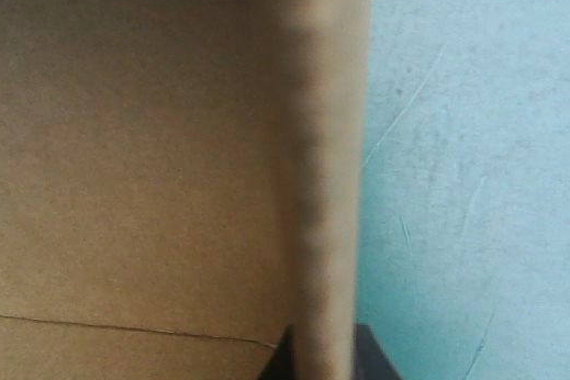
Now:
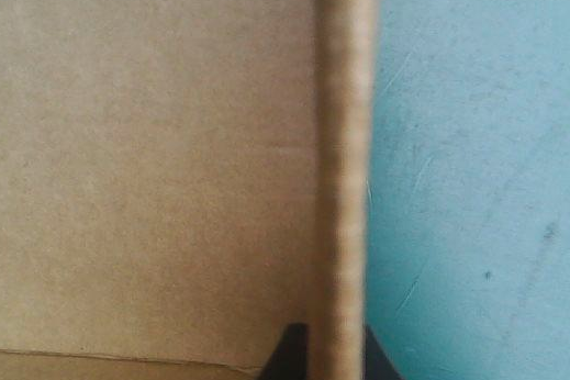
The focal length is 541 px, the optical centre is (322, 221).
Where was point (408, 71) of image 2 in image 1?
[443, 69]
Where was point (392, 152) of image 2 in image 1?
[432, 174]
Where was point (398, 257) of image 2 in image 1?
[452, 315]
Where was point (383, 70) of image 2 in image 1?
[411, 70]
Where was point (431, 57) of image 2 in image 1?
[472, 49]
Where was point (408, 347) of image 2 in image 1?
out of view
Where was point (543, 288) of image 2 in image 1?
out of view
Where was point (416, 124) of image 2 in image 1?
[461, 136]
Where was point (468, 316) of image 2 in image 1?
out of view
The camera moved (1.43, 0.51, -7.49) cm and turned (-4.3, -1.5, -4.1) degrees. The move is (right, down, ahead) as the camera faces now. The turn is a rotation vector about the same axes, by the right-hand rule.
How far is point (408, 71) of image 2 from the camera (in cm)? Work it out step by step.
Same point in image 1: (443, 69)
Lens distortion: small
With the camera's turn undone = (443, 69) rotated by (4.3, 1.5, 4.1) degrees = (473, 33)
Disparity in x = 473 - 408 = 65 px
Pixels from centre = 473 - 322 = 151 px
Depth = (focal length × move right - pixels from centre × move ahead) / disparity = (541 × 1.43 - 151 × (-7.49)) / 65 = (773.63 - (-1130.99)) / 65 = 1904.62 / 65 = 29.3 cm
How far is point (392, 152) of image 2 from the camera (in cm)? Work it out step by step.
Same point in image 1: (432, 174)
Lens distortion: small
With the camera's turn undone = (432, 174) rotated by (4.3, 1.5, 4.1) degrees = (452, 141)
Disparity in x = 452 - 392 = 60 px
Pixels from centre = 452 - 322 = 130 px
Depth = (focal length × move right - pixels from centre × move ahead) / disparity = (541 × 1.43 - 130 × (-7.49)) / 60 = (773.63 - (-973.7)) / 60 = 1747.33 / 60 = 29.1 cm
